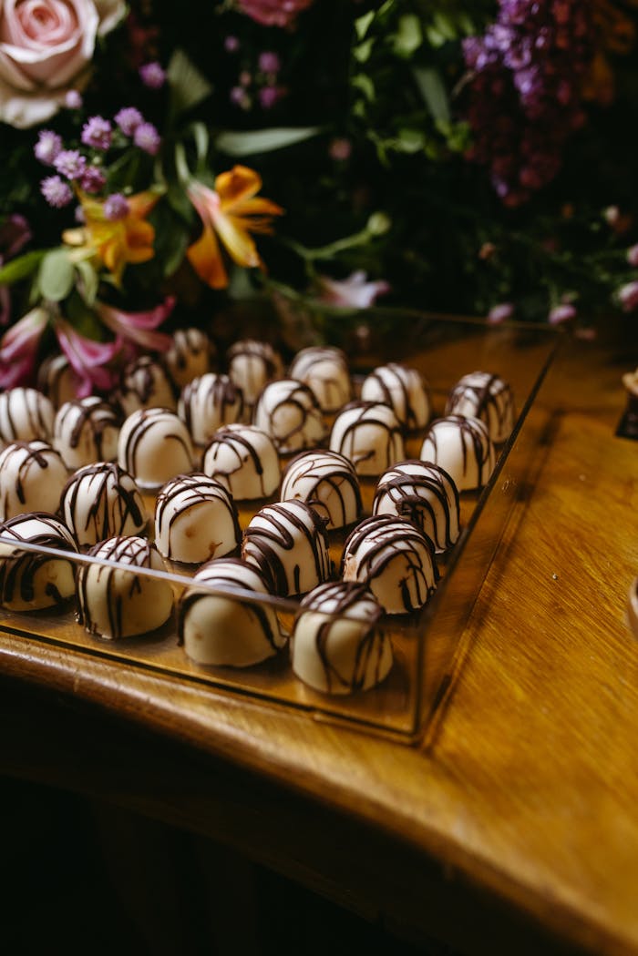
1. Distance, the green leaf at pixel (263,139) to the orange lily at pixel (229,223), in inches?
roughly 2.8 in
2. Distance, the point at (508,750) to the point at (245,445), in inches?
roughly 7.3 in
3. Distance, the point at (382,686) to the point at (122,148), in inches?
roughly 11.9 in
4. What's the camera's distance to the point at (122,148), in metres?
About 0.622 m.
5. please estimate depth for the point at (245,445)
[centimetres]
56.0 cm from the camera.
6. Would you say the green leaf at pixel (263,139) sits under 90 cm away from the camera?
Yes.
